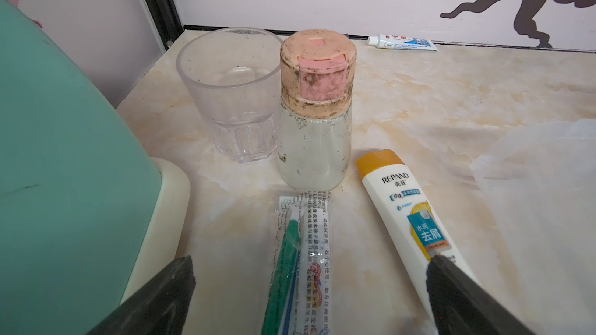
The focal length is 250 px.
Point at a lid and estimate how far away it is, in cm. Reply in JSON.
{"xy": [374, 160], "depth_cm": 21.2}
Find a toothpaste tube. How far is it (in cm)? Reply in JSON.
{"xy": [383, 42], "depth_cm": 37.5}
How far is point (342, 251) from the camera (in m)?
0.184
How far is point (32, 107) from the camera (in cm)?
8.8
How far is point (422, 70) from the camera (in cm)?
34.5
